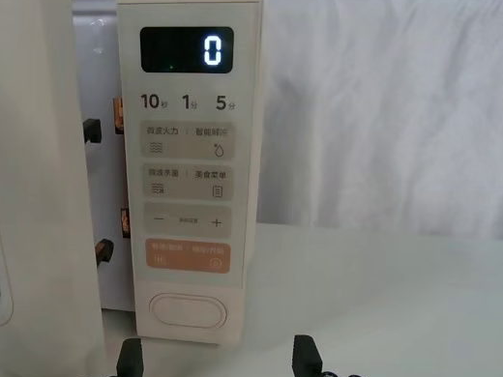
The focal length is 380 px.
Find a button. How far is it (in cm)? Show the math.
Position in the image: (201, 311)
Edge pixels: (150, 307), (227, 314)
Span in the image = sqrt((227 - 150)^2 + (314 - 307)^2) = 77 px
Actual span ≈ 5.7 cm
Distance from the camera = focal length * actual span / span in the image = 380 * 5.7 / 77 = 28.1 cm
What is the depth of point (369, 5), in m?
0.493
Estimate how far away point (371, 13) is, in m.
0.495
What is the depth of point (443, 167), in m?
0.547
